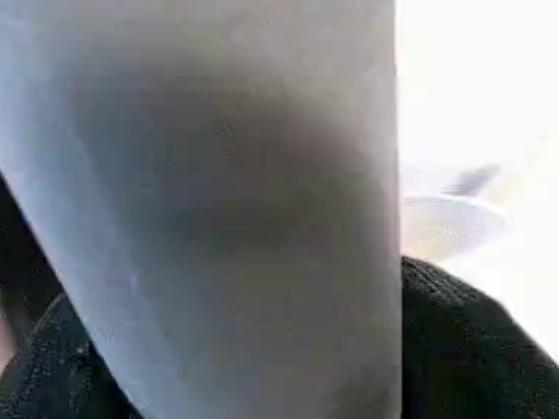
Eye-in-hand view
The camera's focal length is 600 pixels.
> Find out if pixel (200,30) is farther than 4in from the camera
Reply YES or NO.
NO
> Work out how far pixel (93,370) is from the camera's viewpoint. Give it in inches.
around 2.9in
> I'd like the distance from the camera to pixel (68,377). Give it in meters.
around 0.072m
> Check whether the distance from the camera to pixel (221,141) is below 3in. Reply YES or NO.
YES
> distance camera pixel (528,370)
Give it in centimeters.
around 7.3cm
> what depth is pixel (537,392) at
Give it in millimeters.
around 70mm
